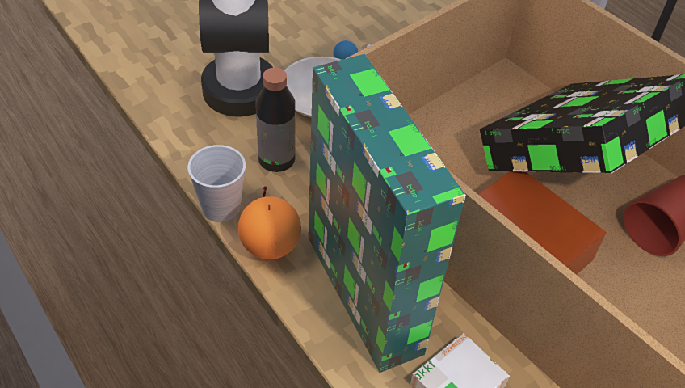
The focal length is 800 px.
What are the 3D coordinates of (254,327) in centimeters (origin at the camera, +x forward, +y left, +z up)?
(190.9, 21.2, -32.1)

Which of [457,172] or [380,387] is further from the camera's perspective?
[457,172]

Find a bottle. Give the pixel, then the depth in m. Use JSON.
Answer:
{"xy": [275, 122], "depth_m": 1.036}

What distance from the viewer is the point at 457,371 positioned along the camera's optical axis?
2.929 ft

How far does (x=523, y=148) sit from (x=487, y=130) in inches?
2.29

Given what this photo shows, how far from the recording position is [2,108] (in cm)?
234.6

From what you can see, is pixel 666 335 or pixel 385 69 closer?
pixel 666 335

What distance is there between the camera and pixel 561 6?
3.776 ft

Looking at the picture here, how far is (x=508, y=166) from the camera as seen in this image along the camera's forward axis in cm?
103.4

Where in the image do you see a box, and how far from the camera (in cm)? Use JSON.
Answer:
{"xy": [460, 369], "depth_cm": 89.5}

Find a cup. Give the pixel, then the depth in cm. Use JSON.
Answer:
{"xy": [218, 172], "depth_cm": 105.1}

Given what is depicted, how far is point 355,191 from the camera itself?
0.81 m

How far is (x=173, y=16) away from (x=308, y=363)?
0.67 m

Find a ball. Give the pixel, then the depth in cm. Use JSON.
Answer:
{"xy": [344, 49], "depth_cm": 123.2}

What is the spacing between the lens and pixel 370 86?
80.0 centimetres

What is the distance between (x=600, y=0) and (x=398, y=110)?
1632mm

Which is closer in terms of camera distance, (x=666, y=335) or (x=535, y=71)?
(x=666, y=335)

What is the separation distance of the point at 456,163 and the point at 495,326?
0.877 ft

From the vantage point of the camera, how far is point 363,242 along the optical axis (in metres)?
0.83

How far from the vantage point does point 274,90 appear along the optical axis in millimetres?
1009

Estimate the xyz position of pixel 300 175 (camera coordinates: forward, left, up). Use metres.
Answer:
(1.107, 0.059, 0.025)
